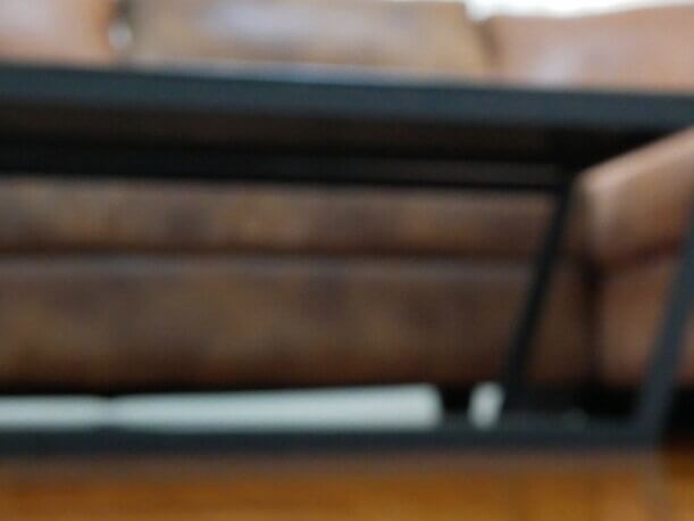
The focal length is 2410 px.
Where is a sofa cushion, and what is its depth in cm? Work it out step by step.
Location: (300, 29)
Edges: (126, 17), (482, 42)
Size in pixels = sqrt((482 - 126)^2 + (42 - 17)^2) = 357 px
Physical size: about 66.0 cm
Depth = focal length * physical size / size in pixels = 2410 * 66.0 / 357 = 445.5 cm
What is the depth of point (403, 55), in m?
4.48
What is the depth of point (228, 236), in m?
3.96
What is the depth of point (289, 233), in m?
3.98
